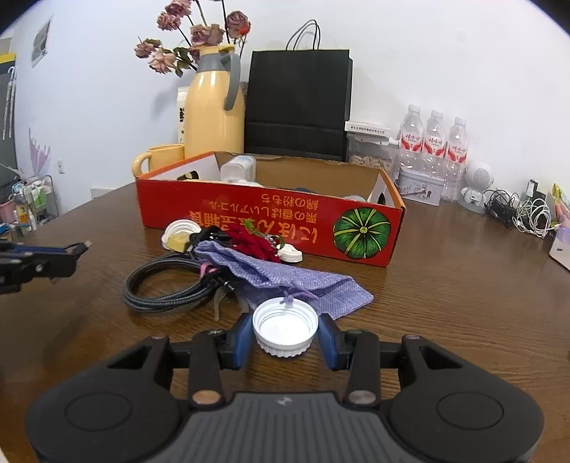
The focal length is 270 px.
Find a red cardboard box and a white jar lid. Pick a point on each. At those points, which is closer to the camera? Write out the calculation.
Red cardboard box: at (271, 217), depth ~ 27.9 cm
White jar lid: at (285, 326), depth ~ 14.4 cm
Compare the depths: 14.4 < 27.9
Answer: white jar lid
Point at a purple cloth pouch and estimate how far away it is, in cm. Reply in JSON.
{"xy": [296, 278], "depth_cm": 18.8}
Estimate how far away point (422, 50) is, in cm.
45.6
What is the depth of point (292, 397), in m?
0.06
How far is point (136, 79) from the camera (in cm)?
73.6
